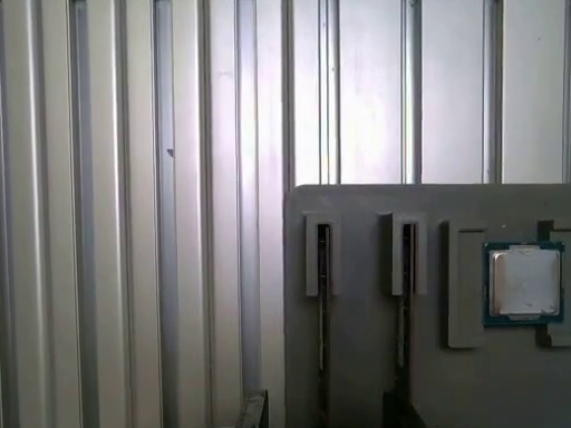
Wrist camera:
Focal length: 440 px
The square silver processor @ (x=525, y=288) is approximately 1.3 inches in width.
Looking through the camera, the square silver processor @ (x=525, y=288) is about 7.7 inches away.
